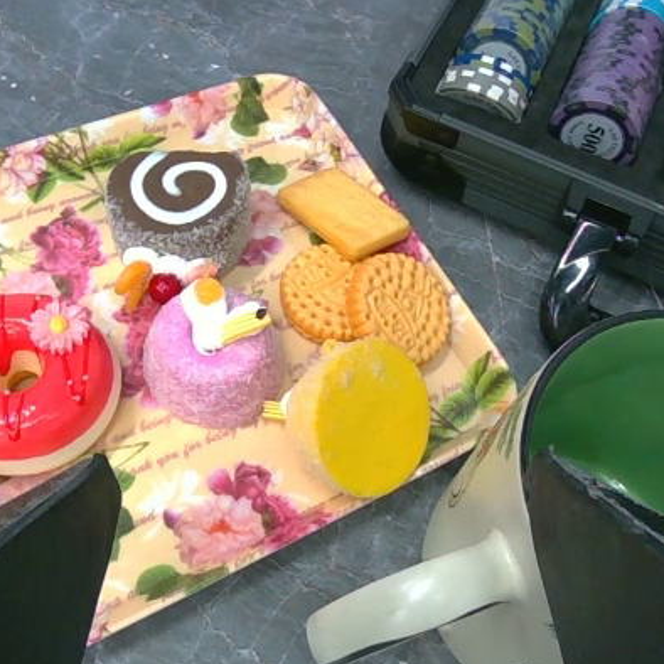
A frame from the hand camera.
**Question:** The swirl cake at (181, 192) would vanish from the frame earliest under a pan in which direction, right or left? Format: JSON
**Answer:** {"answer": "right"}

**Question:** In standard image coordinates, where y grows downward, which of the swirl cake at (181, 192) or the red donut at (21, 378) has the smaller y value? Format: JSON
**Answer:** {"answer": "the swirl cake"}

**Question:** Which side of the orange biscuit at (329, 201), left or right in the image, would need padding to protect it from a sideways knock against the red donut at (21, 378)? Format: JSON
**Answer:** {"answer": "left"}

**Question:** Viewing this image upside down (turned, not mirrored), which side of the swirl cake at (181, 192) is the orange biscuit at (329, 201) on, left or right? Format: JSON
**Answer:** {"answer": "left"}

**Question:** If you pan a magnifier upward starting at the photo's bottom edge, which of the swirl cake at (181, 192) or the red donut at (21, 378) does it pass over first? Format: JSON
**Answer:** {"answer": "the red donut"}

**Question:** Suppose the image is mirrored so that its top and bottom trade places. Is the red donut at (21, 378) then on the left or right side? Format: JSON
**Answer:** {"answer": "left"}

